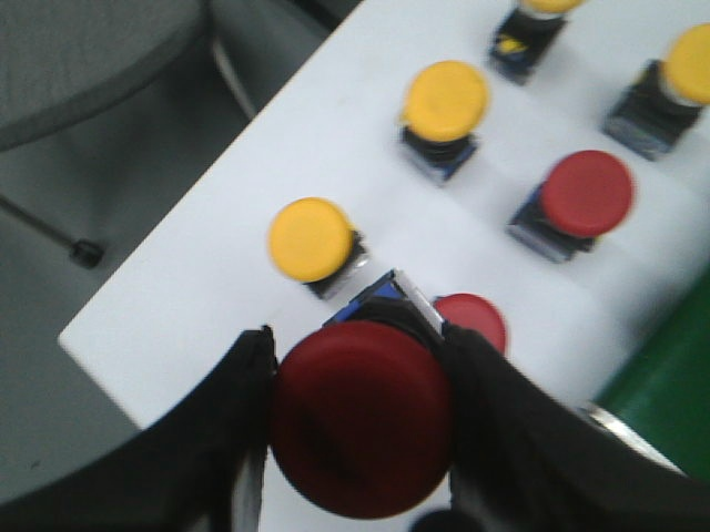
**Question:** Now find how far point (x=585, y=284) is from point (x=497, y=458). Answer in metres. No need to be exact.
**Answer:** 0.23m.

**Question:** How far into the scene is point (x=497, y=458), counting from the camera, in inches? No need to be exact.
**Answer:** 3in.

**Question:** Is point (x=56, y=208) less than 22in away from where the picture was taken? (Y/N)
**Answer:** N.

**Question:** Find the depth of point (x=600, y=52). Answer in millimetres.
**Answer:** 320mm.

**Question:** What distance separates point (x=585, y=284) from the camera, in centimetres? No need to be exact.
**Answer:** 30cm.

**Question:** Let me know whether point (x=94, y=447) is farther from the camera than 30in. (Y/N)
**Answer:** Y.

